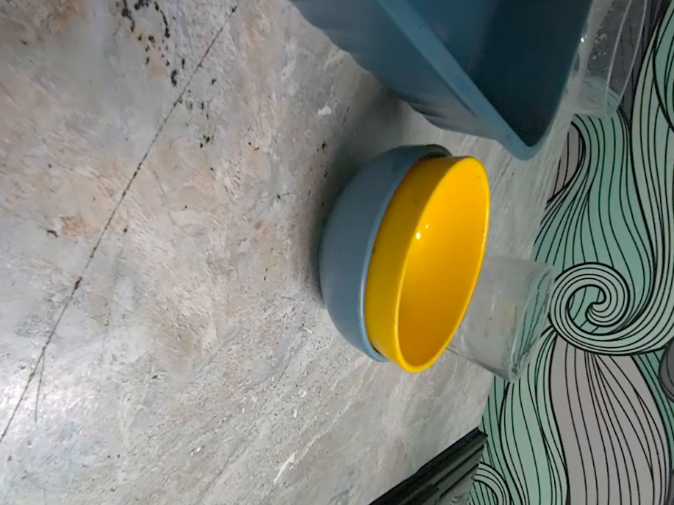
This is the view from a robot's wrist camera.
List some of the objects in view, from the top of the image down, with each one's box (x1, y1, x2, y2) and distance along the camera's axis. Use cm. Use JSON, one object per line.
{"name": "blue-gray bowl", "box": [319, 145, 449, 362], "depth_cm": 24.8}
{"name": "yellow bowl", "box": [365, 157, 490, 373], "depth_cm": 31.2}

